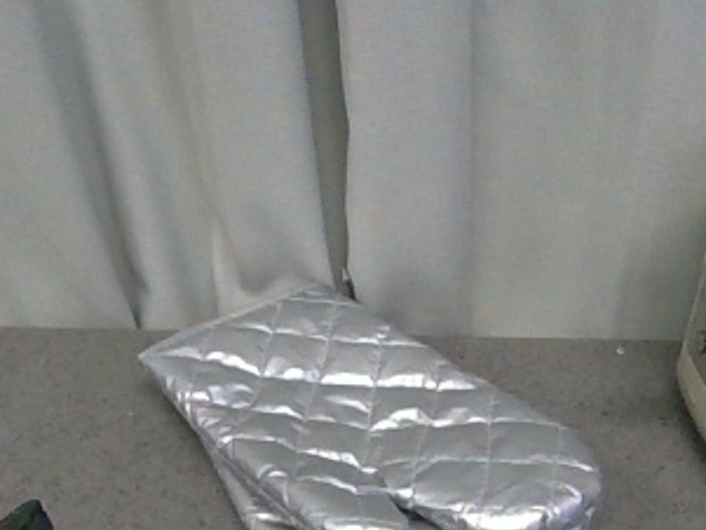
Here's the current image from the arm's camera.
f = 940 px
- the spot at (310, 3) depth estimate: 58.3 cm.
- depth to the spot at (589, 493): 45.9 cm.
- estimated depth of the spot at (181, 41): 58.9 cm.
- the spot at (263, 423) observed depth: 52.3 cm.
- the spot at (165, 200) depth from viewpoint: 64.4 cm.
- Euclidean the spot at (589, 493)–the spot at (310, 3): 33.1 cm.
- the spot at (12, 141) camera distance: 61.1 cm.
- camera range to the spot at (603, 280): 65.6 cm.
